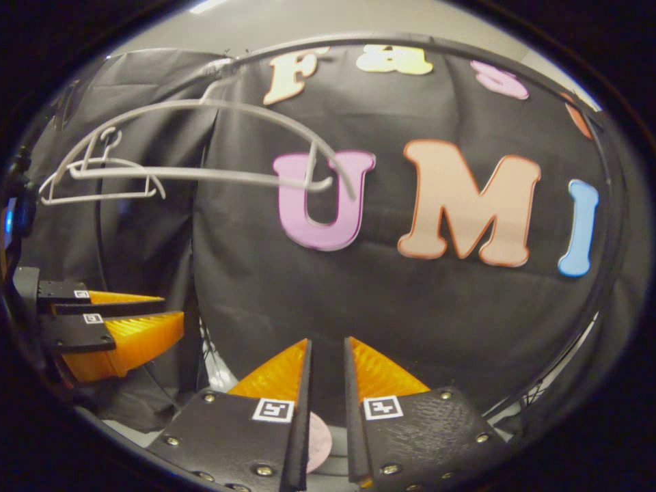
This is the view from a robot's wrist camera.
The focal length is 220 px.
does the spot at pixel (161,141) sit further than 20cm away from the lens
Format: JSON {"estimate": true}
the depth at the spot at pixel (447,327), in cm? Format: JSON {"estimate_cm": 45.7}
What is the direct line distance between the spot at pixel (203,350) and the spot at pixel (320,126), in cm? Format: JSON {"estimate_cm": 101.0}
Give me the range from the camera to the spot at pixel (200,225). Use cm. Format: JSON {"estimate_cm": 69.5}
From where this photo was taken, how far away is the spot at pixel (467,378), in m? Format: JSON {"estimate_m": 0.432}
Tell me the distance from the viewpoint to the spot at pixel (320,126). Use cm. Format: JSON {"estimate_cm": 51.8}
